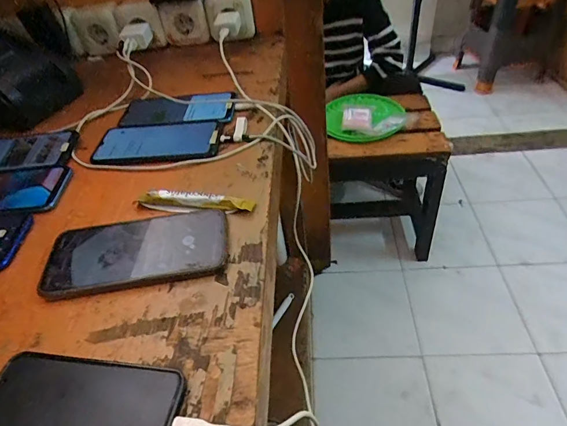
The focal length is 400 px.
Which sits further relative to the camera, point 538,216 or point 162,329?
point 538,216

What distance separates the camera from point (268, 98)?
0.58m

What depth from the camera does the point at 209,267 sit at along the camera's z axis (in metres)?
0.36

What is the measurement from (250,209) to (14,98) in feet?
1.35

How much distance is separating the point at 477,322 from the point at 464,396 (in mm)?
247

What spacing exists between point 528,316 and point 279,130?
112.3 cm

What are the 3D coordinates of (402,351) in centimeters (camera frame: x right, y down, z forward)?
(33.5, 38.9, 112.5)

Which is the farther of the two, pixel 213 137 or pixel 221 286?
pixel 213 137

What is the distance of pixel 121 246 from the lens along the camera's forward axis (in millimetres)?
385

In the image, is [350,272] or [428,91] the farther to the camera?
[428,91]

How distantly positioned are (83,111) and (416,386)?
1.01 meters

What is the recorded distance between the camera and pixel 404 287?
1283 mm

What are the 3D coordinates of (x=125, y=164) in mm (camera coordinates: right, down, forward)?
(-195, -60, 492)

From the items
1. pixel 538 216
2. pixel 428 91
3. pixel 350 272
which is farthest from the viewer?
pixel 428 91

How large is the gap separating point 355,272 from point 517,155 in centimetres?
127.1

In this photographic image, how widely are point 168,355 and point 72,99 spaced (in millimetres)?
484

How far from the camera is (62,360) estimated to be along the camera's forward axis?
1.001ft

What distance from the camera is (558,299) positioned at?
1.29 m

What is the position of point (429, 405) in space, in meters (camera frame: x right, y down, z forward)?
(0.378, 0.500, 1.039)

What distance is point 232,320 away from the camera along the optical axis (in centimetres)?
32.7

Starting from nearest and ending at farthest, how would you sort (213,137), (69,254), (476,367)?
(69,254)
(213,137)
(476,367)

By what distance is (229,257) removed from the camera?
0.37 m

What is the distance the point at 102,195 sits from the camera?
46.2cm
